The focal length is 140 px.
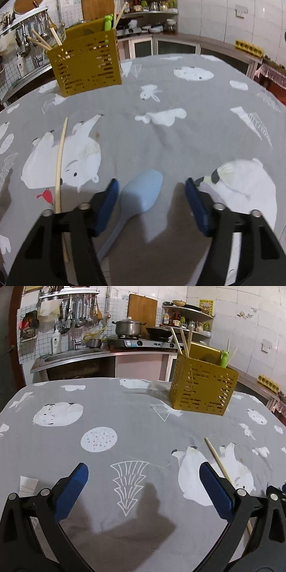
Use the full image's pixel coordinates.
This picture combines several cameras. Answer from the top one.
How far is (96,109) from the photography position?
0.729 feet

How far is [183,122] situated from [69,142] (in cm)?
16.9

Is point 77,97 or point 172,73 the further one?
point 172,73

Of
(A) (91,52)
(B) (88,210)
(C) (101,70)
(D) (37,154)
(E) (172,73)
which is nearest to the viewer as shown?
(B) (88,210)

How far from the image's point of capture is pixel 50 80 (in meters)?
0.802

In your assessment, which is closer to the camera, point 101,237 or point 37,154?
point 101,237

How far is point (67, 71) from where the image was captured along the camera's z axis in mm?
233

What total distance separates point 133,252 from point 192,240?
0.054m

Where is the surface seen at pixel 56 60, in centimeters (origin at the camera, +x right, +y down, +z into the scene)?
(-18.8, -17.6, 20.5)

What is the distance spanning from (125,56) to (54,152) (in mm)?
1322

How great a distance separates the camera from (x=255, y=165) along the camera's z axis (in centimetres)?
12.8

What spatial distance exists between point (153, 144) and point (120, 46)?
1293 mm

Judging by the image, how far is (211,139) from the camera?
0.530ft

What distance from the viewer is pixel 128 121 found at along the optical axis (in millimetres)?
195

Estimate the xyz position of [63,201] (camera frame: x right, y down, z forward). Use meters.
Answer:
(-0.091, 0.065, 0.124)

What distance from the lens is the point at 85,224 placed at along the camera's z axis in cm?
6.0

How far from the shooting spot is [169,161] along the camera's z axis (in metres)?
0.149
